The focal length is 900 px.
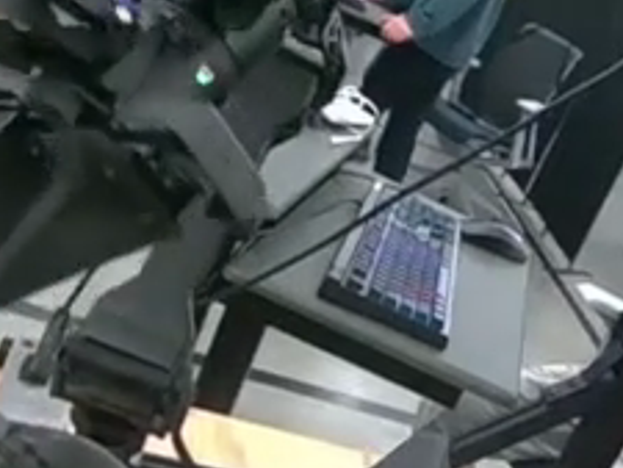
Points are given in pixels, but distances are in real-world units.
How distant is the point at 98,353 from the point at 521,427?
12.58 inches

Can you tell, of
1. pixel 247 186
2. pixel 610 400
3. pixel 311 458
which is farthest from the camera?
pixel 311 458

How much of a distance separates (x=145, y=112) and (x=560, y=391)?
0.45 meters

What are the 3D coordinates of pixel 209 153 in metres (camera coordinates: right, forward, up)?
(-0.037, 0.369, 0.030)

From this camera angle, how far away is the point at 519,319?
1.21 meters

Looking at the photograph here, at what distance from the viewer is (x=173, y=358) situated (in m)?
0.64

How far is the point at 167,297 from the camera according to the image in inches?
25.29

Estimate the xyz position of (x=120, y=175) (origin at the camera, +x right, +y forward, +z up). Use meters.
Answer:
(-0.074, 0.392, 0.023)

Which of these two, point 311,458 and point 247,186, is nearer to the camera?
point 247,186

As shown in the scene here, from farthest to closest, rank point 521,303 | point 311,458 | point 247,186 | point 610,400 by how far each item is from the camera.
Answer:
point 521,303
point 311,458
point 610,400
point 247,186

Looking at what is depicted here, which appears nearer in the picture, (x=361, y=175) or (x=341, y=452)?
(x=341, y=452)

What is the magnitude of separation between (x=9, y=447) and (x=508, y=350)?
2.526 ft

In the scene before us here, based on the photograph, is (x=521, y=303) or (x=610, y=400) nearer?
(x=610, y=400)

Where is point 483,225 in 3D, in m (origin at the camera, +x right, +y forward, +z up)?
(0.290, 1.491, 0.014)

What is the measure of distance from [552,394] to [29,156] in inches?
17.27

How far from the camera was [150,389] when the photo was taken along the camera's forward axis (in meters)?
0.64

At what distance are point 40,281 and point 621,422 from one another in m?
0.49

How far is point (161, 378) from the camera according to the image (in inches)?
25.18

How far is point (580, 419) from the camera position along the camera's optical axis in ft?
2.31

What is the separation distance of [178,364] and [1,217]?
239 millimetres

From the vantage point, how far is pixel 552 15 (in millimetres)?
5068

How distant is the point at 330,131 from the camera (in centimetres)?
141.7

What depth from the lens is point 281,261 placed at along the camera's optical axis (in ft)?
3.55
